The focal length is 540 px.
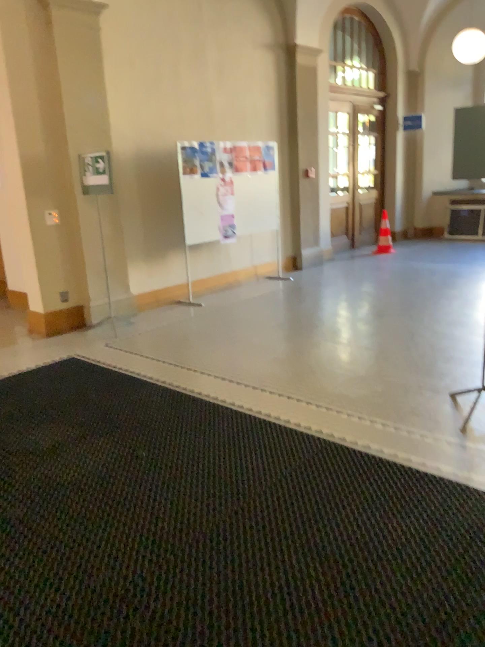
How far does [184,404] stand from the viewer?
3.75 metres

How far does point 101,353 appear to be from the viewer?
4.94 metres

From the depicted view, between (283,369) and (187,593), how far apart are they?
241cm

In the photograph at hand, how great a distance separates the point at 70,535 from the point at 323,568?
111cm

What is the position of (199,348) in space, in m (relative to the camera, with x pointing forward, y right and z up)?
(4.90, -0.38, -0.29)

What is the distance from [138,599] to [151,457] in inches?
40.7

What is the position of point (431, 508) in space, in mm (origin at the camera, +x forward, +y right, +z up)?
(2453, 863, -868)

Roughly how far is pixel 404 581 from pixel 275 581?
1.58ft

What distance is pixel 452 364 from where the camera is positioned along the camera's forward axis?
13.6ft

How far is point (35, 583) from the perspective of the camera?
2123 mm

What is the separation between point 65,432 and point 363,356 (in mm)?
2396

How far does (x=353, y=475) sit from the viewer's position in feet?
9.02

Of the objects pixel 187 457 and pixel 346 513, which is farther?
pixel 187 457

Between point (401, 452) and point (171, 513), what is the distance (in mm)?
1278

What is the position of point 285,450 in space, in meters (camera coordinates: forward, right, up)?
(3.04, 0.25, -0.75)

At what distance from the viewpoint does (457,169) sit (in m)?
3.15

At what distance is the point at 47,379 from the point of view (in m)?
4.42

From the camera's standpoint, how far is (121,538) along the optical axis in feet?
7.77

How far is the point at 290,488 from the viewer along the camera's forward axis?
105 inches
